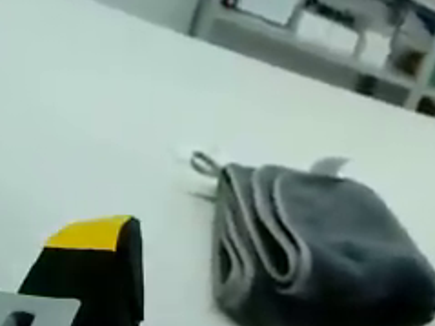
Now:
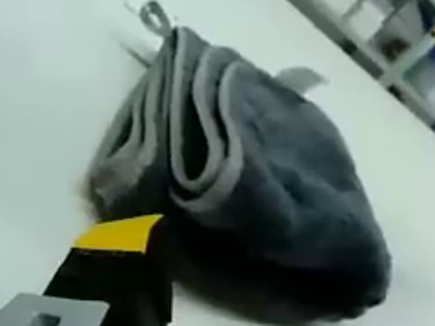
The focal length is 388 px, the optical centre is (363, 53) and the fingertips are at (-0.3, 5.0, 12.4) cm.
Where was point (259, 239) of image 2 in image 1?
[335, 295]
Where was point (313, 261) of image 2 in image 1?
[378, 296]
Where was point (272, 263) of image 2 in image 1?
[353, 306]
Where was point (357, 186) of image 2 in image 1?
[400, 233]
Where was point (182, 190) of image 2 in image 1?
[280, 283]
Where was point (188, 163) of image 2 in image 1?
[277, 264]
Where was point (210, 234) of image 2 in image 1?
[303, 302]
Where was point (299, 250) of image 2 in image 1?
[366, 293]
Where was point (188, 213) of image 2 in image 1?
[287, 295]
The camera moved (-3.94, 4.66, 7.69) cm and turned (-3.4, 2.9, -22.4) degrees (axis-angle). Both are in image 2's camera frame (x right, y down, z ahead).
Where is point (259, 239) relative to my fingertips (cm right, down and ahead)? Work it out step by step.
Match in image 1: (335, 295)
Lens distortion: too large to triangulate
Depth ≈ 15.9 cm
Right of the camera ≈ -4.8 cm
Down from the camera ≈ 8.5 cm
Offset = (right, down, depth) - fingertips = (-4.8, 8.5, 15.9) - (-0.3, 5.0, 12.4) = (-4.5, 3.5, 3.5) cm
Between the fingers? no
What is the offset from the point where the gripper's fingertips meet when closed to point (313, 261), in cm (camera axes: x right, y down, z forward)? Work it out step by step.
Match in image 1: (378, 296)
Lens distortion: too large to triangulate
Depth ≈ 17.4 cm
Right of the camera ≈ -2.5 cm
Down from the camera ≈ 10.5 cm
Offset = (right, down, depth) - fingertips = (-2.5, 10.5, 17.4) - (-0.3, 5.0, 12.4) = (-2.2, 5.5, 5.0) cm
Between the fingers? no
